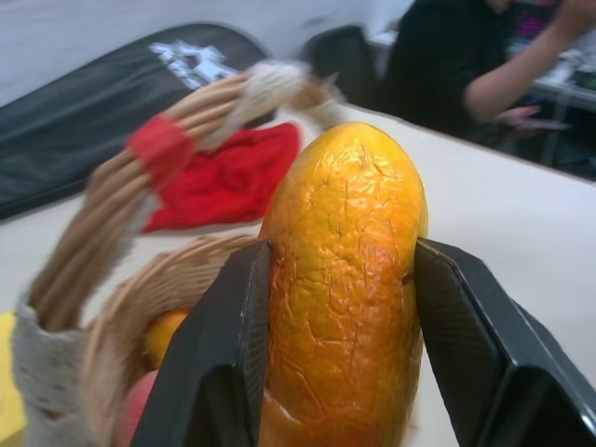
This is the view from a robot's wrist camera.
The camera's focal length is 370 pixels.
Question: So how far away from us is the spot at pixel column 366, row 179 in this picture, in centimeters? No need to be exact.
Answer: 9cm

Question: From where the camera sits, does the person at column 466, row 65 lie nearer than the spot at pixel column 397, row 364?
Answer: no

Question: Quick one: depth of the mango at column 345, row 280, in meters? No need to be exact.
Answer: 0.09m

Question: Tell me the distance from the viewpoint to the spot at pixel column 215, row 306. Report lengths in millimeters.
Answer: 68mm

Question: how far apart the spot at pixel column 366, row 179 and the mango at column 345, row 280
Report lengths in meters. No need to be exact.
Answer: 0.03m

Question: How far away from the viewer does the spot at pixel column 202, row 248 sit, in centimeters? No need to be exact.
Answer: 27cm

